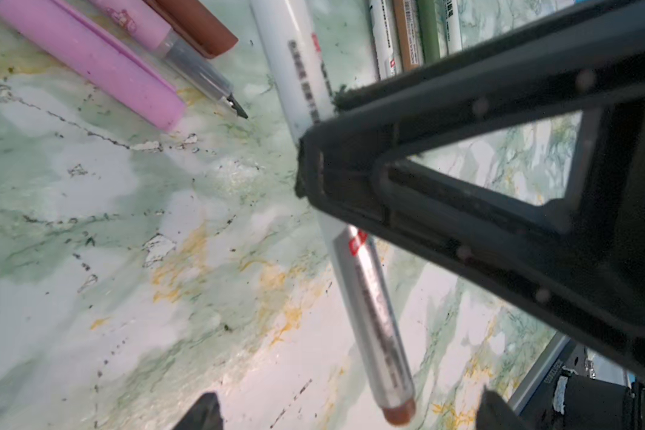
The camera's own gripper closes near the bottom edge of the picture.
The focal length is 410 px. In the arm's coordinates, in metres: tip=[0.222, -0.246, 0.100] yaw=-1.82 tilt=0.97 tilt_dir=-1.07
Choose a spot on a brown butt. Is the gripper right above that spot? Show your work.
Brown butt: pixel (399, 412)
Going straight down, the gripper lands at: (172, 346)
Gap right in the picture ≈ 0.017 m
Gap up in the picture ≈ -0.004 m
Picture right, in the arm's axes = (cos(yaw), sin(yaw)) = (cos(-1.82), sin(-1.82)) = (-0.247, -0.969)
Picture up, in the arm's axes = (-sin(yaw), cos(yaw)) = (0.969, -0.247)
Move = gap right × picture right + gap up × picture up = 0.017 × (-0.247, -0.969) + (-0.004) × (0.969, -0.247) = (-0.008, -0.015) m
Goal = tip + move = (0.222, -0.246) + (-0.008, -0.015) = (0.214, -0.261) m
Length of the move = √((-0.008)² + (-0.015)²) = 0.017 m
Lined up (within 0.02 m)? 0.017 < 0.02, so yes
